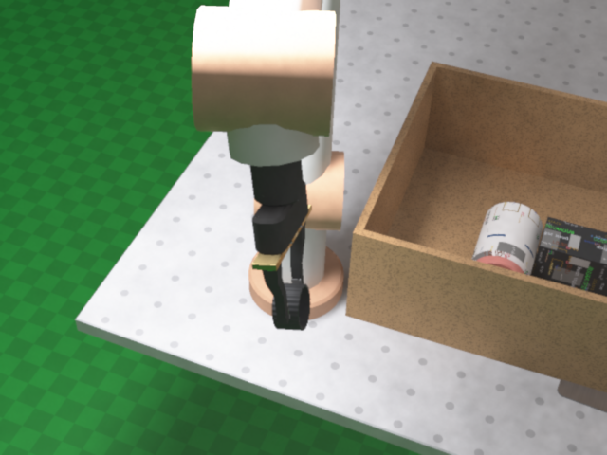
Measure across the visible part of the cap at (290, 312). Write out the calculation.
Physical size ≈ 4.2 cm
Endpoints: (290, 283), (290, 329)
Size in pixels = 329 − 283 = 46 px
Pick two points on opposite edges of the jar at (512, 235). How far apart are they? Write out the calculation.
Physical size ≈ 8.2 cm
Endpoints: (482, 227), (538, 243)
Size in pixels = √((538 − 482)² + (243 − 227)²) = 58 px
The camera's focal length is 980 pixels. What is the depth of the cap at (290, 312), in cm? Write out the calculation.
Depth = focal length × physical size / size in pixels = 980 × 4.2 / 46 = 89.5 cm
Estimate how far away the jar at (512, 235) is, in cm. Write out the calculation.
Depth = focal length × physical size / size in pixels = 980 × 8.2 / 58 = 138.6 cm
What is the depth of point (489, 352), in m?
1.333
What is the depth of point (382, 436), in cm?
127.2
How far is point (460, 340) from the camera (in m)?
1.338
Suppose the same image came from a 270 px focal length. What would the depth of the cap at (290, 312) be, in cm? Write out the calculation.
Depth = focal length × physical size / size in pixels = 270 × 4.2 / 46 = 24.7 cm
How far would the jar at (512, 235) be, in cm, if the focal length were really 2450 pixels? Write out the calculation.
Depth = focal length × physical size / size in pixels = 2450 × 8.2 / 58 = 346.4 cm
